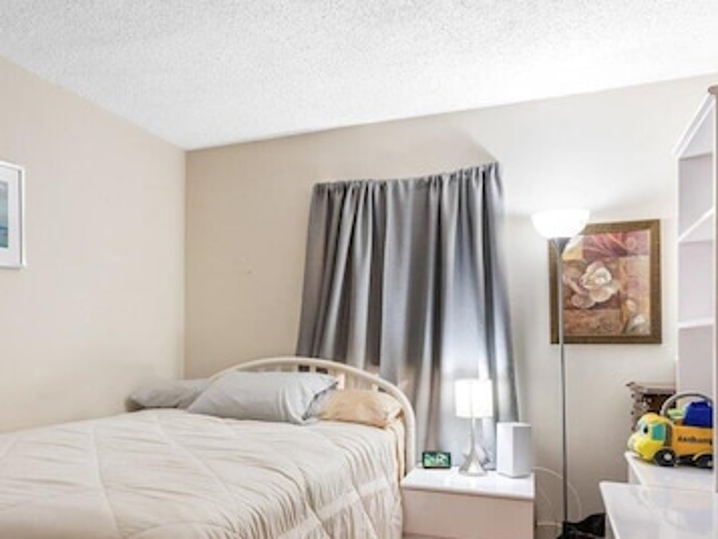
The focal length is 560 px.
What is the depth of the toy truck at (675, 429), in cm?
197.4
